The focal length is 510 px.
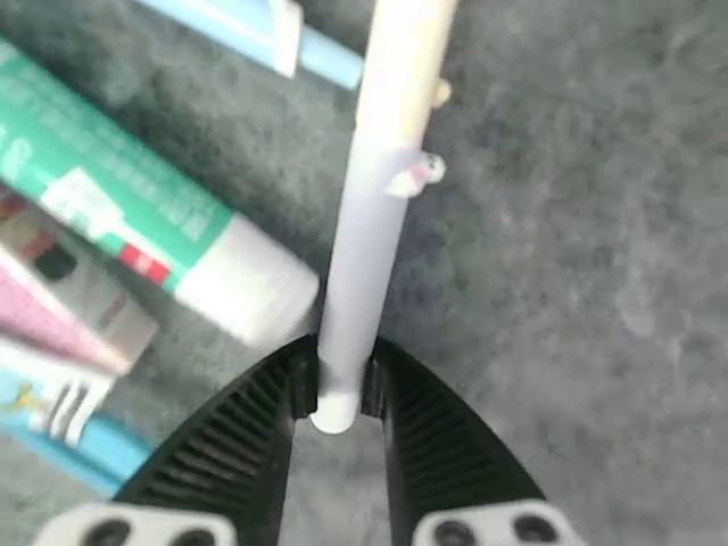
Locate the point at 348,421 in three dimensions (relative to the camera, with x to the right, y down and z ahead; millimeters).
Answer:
(-7, 37, 127)

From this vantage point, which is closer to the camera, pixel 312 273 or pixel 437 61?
pixel 437 61

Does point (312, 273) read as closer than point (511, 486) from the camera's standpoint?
No

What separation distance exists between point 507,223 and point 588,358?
0.041 metres

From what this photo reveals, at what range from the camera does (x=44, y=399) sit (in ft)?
0.368

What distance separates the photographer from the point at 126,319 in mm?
112

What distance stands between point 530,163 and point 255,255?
0.055 meters

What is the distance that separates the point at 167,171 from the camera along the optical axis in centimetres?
9.2

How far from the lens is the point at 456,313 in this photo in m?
0.115

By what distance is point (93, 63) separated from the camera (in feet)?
0.303

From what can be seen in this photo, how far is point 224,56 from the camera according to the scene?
3.59 inches

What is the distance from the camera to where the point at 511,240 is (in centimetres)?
10.6

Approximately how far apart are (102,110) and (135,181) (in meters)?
0.020

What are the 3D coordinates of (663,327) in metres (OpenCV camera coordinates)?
(0.064, 0.012, 0.115)

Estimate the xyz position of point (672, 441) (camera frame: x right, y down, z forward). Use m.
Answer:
(0.076, 0.043, 0.132)

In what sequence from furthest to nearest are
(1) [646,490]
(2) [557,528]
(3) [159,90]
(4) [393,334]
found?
(1) [646,490]
(4) [393,334]
(3) [159,90]
(2) [557,528]

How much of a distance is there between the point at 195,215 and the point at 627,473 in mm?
127

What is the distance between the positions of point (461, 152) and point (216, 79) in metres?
0.047

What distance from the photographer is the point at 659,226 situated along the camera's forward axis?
0.338ft

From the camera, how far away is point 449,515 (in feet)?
0.253

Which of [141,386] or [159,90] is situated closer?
[159,90]

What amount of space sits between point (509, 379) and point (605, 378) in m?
0.023

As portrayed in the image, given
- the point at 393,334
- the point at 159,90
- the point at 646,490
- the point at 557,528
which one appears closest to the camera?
the point at 557,528
